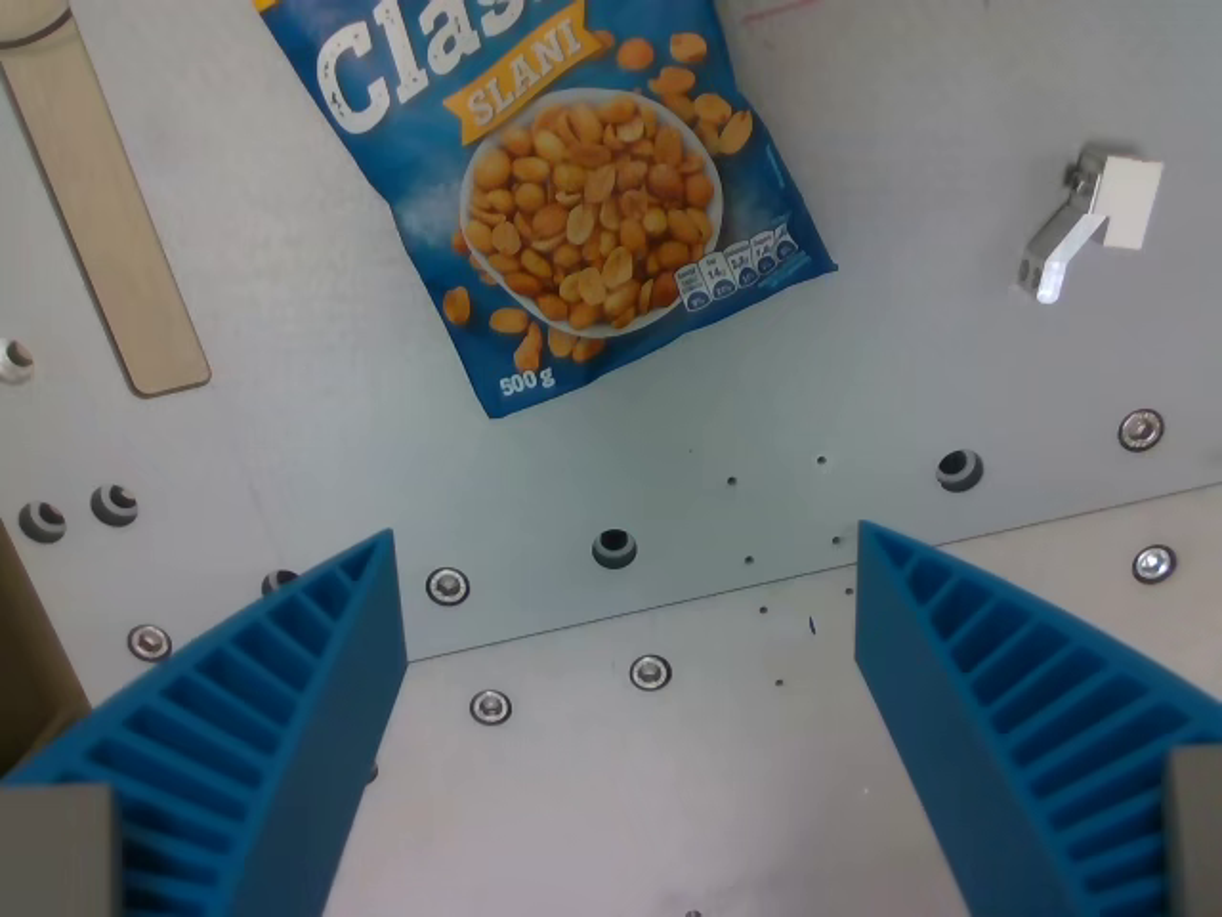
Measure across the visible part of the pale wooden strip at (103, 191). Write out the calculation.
Actual size ~ 2.4 cm
Edge pixels: (58, 209), (135, 180)
Size in the image = sqrt((135 - 58)**2 + (209 - 180)**2) = 82 px
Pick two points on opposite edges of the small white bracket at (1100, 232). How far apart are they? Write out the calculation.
Actual size ~ 2.3 cm
Edge pixels: (1058, 210), (1130, 249)
Size in the image = sqrt((1130 - 1058)**2 + (249 - 210)**2) = 82 px
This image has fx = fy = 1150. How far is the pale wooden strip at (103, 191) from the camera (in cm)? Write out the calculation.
Distance from the camera = focal length * actual size / size in the image = 1150 * 2.4 / 82 = 33.7 cm
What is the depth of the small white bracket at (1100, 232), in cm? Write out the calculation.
Distance from the camera = focal length * actual size / size in the image = 1150 * 2.3 / 82 = 32.3 cm
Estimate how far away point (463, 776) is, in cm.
42.3
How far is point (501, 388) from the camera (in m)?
0.351
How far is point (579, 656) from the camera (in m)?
0.403
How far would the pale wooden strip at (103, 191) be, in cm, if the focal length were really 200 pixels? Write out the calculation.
Distance from the camera = focal length * actual size / size in the image = 200 * 2.4 / 82 = 5.9 cm
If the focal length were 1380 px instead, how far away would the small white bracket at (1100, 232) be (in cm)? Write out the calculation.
Distance from the camera = focal length * actual size / size in the image = 1380 * 2.3 / 82 = 38.7 cm
